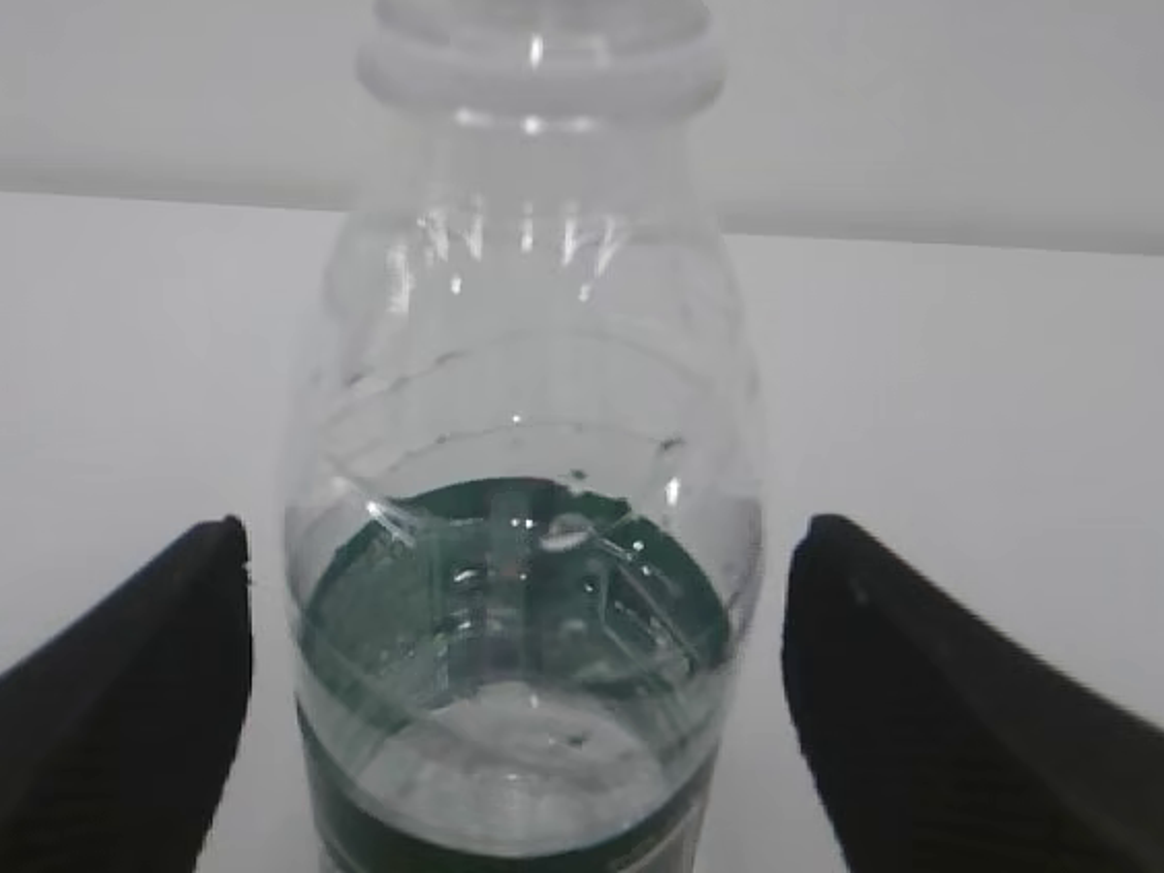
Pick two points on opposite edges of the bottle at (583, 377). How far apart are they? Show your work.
True size ~ 14.1 cm
Edges: (310, 377), (754, 377)
Size in pixels = 754 - 310 = 444 px
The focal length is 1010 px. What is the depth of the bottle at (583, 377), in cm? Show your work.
Distance = focal length * true size / size in pixels = 1010 * 14.1 / 444 = 32.1 cm
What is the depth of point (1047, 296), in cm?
37.2
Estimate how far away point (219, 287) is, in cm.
36.5
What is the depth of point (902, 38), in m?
0.399
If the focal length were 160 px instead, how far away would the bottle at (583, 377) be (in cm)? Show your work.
Distance = focal length * true size / size in pixels = 160 * 14.1 / 444 = 5.1 cm
